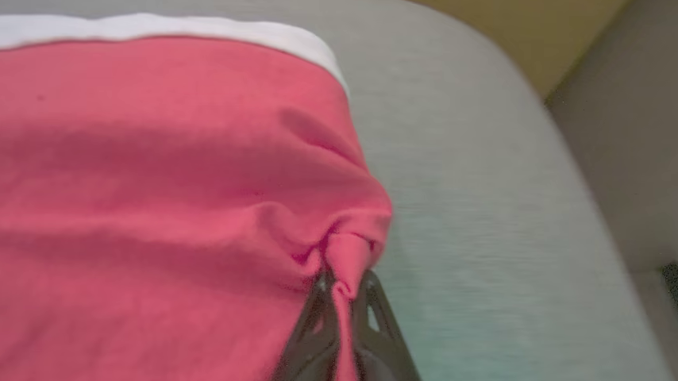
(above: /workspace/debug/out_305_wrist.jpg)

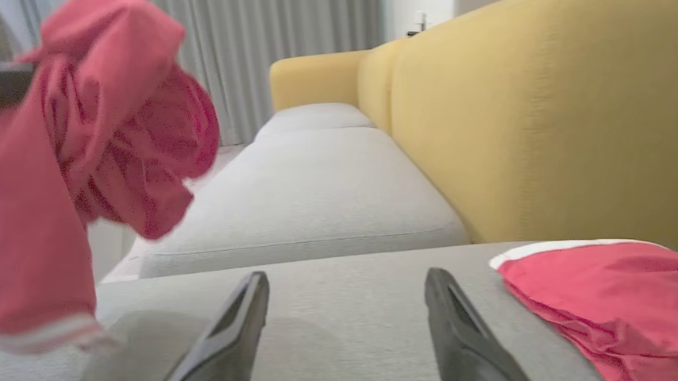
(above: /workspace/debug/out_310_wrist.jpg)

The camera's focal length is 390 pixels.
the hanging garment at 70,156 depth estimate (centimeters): 20.3
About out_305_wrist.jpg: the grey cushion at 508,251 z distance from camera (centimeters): 17.0
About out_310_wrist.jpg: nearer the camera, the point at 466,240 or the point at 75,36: point at 75,36
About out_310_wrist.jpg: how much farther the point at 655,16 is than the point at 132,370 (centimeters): 24.1
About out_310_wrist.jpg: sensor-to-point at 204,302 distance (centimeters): 36.9
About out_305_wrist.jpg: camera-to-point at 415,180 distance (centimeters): 18.1
